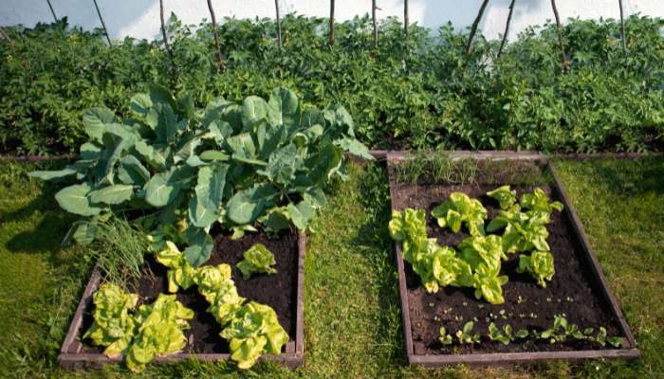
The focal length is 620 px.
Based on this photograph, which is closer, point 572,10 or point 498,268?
point 498,268

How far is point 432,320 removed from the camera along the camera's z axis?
4.26 m

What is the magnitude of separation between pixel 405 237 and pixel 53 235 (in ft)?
9.14

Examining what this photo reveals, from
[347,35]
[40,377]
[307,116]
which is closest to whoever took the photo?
[40,377]

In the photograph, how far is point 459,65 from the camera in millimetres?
5465

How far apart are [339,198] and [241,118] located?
41.3 inches

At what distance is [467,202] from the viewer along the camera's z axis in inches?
189

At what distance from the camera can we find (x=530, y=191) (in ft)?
16.8

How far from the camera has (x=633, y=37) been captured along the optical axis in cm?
568

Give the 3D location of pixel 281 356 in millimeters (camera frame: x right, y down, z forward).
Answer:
(-326, 1075, 3998)

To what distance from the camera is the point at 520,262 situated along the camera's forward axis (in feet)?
14.7

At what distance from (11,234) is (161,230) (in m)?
1.40

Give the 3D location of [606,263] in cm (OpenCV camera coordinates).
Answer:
(206, 56, 468)

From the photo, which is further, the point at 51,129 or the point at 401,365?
the point at 51,129

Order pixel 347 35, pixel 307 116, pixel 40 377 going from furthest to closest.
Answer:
pixel 347 35 > pixel 307 116 > pixel 40 377

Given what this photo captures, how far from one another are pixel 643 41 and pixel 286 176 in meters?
3.52

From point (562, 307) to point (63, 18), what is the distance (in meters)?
5.14

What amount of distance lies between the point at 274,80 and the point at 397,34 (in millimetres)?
1242

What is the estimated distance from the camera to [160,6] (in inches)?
214

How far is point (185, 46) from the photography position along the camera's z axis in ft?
18.2

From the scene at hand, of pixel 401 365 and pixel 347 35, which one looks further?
pixel 347 35

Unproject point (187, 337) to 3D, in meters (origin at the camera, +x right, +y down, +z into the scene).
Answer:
(-0.96, 0.99, 4.14)

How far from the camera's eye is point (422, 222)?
4.66 m
